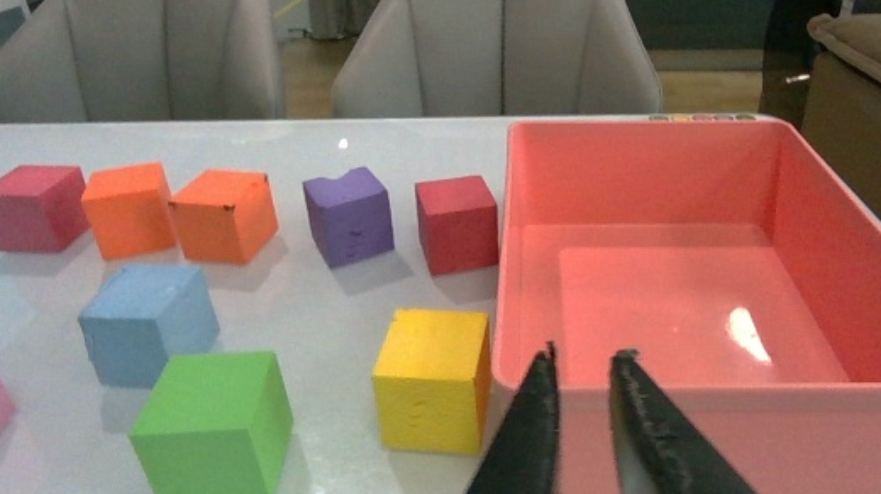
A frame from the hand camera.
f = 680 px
the yellow foam cube located at (x=434, y=371) forward distance from tips along the approach axis - 21.1 cm
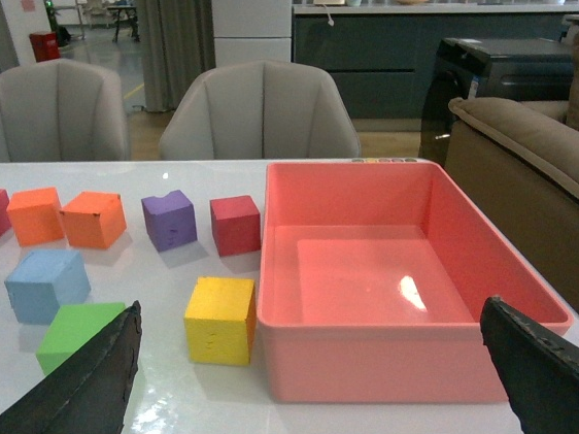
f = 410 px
the green cube forward distance from tips along the approach axis - 20.3 cm
